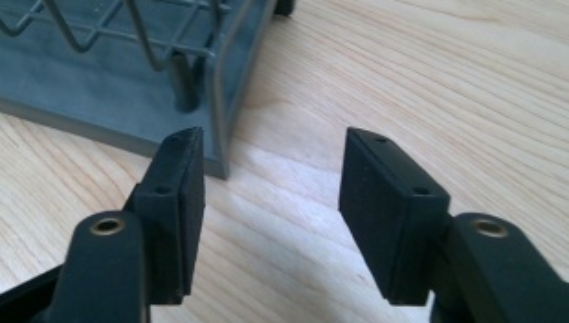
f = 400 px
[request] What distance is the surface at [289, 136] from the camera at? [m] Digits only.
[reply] 0.159
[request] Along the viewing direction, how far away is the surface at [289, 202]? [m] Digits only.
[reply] 0.145
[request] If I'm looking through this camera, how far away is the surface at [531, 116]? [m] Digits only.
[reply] 0.168
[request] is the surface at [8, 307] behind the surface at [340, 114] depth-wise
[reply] Nope.
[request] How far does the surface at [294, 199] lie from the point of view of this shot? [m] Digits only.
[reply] 0.146
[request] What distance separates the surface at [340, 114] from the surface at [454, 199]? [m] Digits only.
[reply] 0.052
